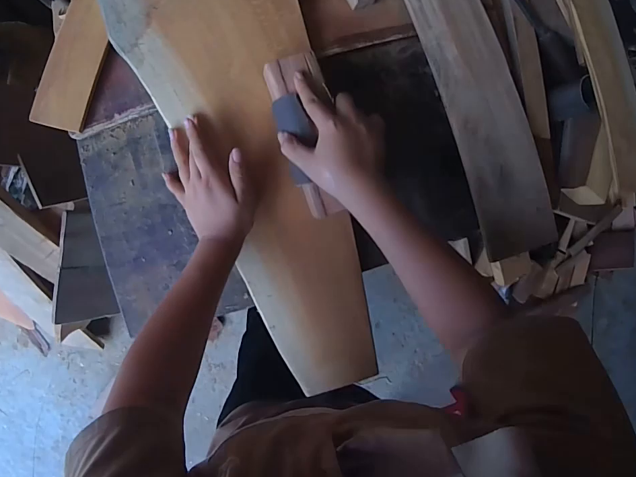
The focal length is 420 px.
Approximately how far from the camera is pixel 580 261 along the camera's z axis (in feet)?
4.440

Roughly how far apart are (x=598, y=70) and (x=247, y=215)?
1.660 feet

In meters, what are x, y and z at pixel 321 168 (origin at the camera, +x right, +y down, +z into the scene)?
(0.004, -0.070, 0.410)

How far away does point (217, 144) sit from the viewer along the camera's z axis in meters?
0.445

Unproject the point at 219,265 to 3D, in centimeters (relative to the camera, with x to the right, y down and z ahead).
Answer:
(-10.2, 2.9, 42.1)

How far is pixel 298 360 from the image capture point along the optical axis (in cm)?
51.1

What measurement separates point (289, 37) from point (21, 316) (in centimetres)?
120.6

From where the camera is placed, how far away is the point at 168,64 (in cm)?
44.1

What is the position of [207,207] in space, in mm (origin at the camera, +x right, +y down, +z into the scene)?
(-119, -33, 434)

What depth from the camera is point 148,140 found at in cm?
48.3

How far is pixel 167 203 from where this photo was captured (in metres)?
0.488

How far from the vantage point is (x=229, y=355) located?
1.280 metres

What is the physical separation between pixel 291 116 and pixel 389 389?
1.156m

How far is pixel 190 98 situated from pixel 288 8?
0.166 metres

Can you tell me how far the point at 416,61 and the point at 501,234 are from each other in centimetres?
25.8

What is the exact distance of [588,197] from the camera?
1.588ft

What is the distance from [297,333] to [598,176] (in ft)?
1.507

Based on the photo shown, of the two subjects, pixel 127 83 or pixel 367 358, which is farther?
pixel 367 358

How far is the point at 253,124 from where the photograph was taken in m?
0.464
